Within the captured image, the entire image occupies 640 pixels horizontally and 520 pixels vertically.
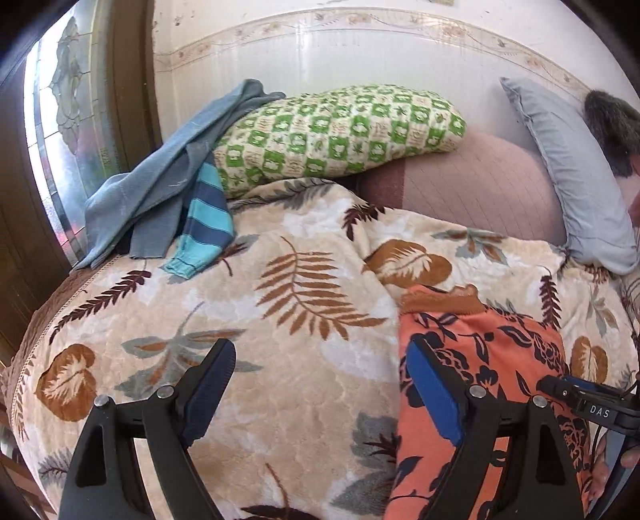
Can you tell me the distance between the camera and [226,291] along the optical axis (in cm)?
29.5

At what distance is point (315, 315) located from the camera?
0.27 meters

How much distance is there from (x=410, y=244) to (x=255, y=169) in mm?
311

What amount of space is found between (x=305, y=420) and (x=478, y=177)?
550 millimetres

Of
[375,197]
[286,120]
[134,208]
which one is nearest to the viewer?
[134,208]

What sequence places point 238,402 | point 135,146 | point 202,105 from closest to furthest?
point 238,402
point 135,146
point 202,105

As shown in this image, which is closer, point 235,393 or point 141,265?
point 235,393

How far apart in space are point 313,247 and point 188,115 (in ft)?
3.12

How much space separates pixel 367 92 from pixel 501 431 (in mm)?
579

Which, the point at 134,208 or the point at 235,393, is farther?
the point at 134,208

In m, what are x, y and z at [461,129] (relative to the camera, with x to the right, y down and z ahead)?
(0.273, -0.278, 0.350)

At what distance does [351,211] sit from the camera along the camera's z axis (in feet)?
1.29

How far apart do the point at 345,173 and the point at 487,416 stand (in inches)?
18.07

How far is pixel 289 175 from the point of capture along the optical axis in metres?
0.43

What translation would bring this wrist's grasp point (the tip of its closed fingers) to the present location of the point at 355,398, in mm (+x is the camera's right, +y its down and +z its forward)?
(34, 77, 70)

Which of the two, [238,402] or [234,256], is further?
[234,256]

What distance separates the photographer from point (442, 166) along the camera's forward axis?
435 mm

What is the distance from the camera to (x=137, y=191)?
1.060 ft

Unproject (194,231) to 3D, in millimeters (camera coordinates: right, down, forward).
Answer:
(-212, -75, 374)

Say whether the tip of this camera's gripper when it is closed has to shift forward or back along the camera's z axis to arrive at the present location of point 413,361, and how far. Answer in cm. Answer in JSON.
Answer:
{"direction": "back", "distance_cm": 2.7}

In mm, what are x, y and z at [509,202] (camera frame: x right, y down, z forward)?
(435, -166, 418)

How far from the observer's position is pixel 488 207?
440 millimetres

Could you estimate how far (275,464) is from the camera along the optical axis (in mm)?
149

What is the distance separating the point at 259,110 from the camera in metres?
0.43

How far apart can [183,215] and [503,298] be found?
55.2 cm

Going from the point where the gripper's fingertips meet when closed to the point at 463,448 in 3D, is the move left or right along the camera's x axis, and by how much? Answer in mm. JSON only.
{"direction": "right", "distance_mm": 40}

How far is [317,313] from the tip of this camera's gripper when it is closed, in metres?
0.14
